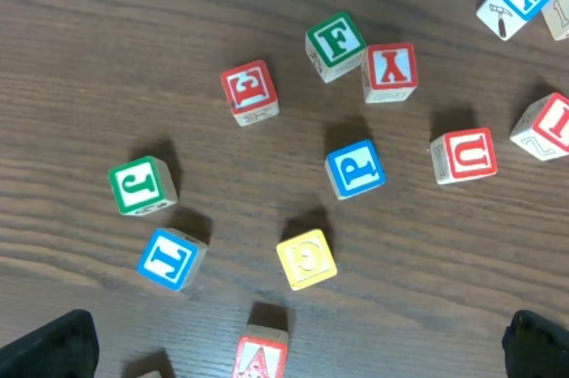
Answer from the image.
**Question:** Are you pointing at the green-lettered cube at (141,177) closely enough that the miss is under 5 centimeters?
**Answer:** no

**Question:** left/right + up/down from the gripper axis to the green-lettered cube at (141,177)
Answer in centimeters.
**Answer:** 9.7 centimeters left / 4.0 centimeters down

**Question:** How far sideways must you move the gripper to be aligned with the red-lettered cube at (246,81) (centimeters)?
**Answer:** 3.2 centimeters left

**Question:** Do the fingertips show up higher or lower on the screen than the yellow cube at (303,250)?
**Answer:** lower

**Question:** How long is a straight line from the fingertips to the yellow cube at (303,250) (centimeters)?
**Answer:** 16.7 centimeters

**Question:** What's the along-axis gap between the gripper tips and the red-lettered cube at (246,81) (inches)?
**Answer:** 8.0 inches

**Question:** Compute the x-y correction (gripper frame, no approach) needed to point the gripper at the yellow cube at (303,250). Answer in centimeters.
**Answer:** 0.5 centimeters right / 7.9 centimeters down

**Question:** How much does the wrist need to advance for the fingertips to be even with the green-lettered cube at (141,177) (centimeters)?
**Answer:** 17.0 centimeters

